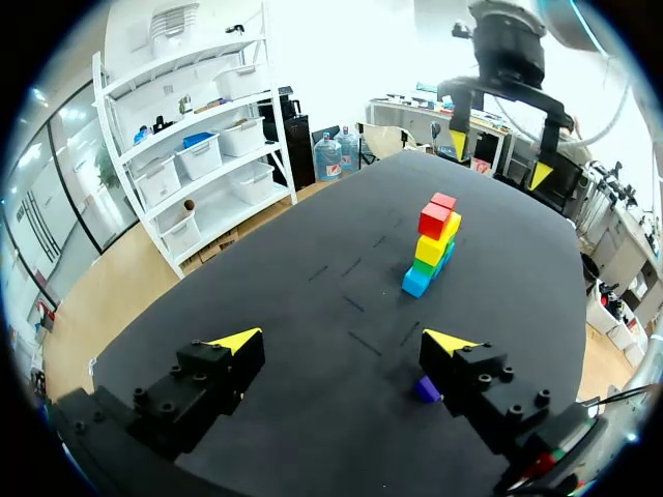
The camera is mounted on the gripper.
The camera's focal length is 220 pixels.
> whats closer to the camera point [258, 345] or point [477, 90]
point [258, 345]
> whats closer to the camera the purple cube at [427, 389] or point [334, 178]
the purple cube at [427, 389]
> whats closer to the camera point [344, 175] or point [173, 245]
point [173, 245]
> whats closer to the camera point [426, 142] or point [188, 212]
point [188, 212]
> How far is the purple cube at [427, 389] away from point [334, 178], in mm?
2123 mm
